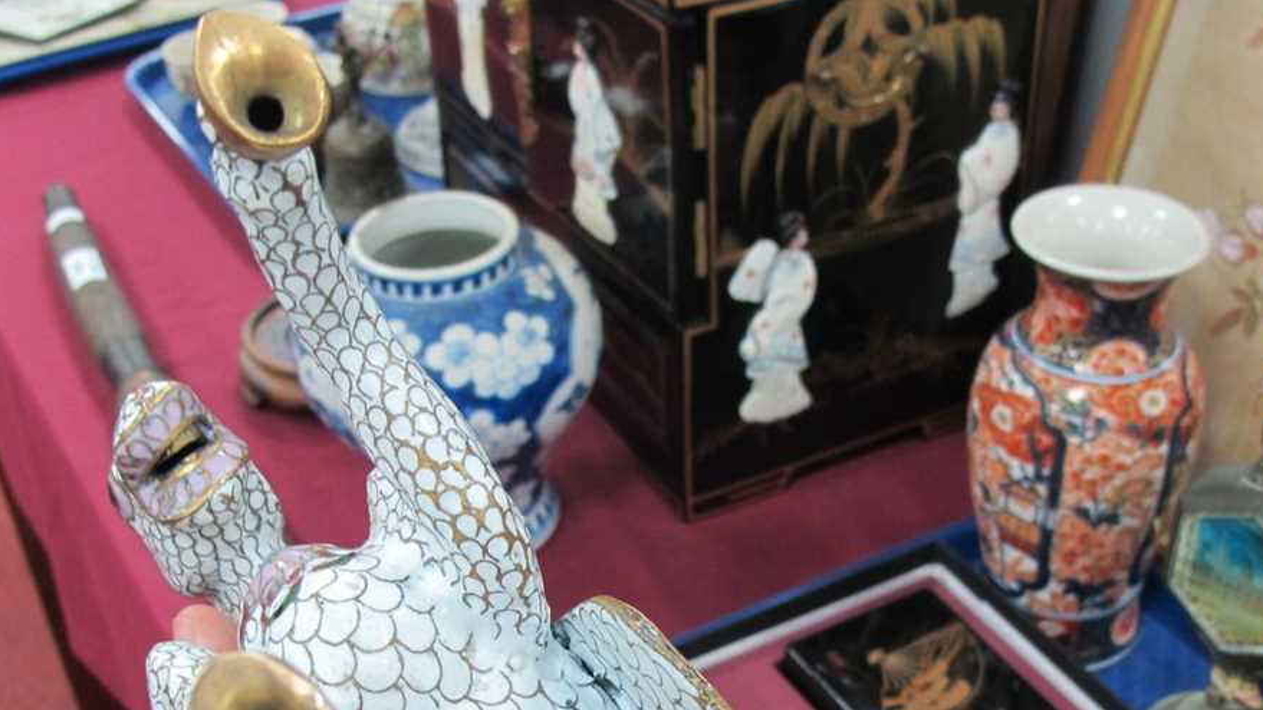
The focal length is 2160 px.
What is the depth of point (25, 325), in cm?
135.3
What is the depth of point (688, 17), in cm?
103.1
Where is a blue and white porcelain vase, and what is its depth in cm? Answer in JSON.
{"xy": [484, 325], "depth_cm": 107.6}
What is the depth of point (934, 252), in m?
1.200
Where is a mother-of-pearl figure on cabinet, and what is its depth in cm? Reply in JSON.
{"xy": [984, 204], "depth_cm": 118.6}
